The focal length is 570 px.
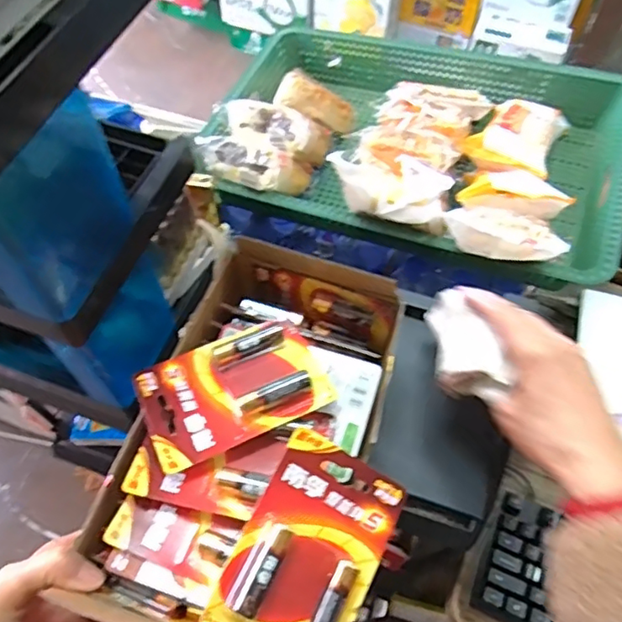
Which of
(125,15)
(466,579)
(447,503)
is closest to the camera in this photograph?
(125,15)

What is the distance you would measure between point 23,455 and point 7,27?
133.8cm

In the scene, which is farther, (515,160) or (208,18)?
(208,18)

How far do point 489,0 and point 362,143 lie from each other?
1.241 meters

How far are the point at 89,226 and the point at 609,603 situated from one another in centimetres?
34.8

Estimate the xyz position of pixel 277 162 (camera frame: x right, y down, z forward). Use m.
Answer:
(-0.041, -0.185, 0.711)

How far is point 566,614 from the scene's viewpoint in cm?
30.4

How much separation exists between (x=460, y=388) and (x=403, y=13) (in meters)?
1.668

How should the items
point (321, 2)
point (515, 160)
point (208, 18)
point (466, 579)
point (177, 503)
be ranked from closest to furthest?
point (177, 503) < point (466, 579) < point (515, 160) < point (321, 2) < point (208, 18)

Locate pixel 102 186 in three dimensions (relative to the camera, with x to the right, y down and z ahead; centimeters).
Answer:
(-12.3, -7.4, 33.7)

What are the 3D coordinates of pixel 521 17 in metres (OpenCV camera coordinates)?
(0.592, -0.826, 1.605)

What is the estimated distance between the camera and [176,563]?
33.4 cm

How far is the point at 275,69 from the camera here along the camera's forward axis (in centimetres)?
86.4

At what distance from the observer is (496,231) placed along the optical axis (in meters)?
0.568

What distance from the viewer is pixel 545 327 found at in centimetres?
37.5

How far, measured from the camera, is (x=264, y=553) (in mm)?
312

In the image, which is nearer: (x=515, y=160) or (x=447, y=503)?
(x=447, y=503)

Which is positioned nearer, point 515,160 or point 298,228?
point 515,160

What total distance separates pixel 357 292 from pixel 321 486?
6.11 inches

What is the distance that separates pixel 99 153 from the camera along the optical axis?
12.70 inches

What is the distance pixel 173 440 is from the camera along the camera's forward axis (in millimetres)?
358

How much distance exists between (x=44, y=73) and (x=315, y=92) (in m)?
0.552

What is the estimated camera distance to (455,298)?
43.6 cm
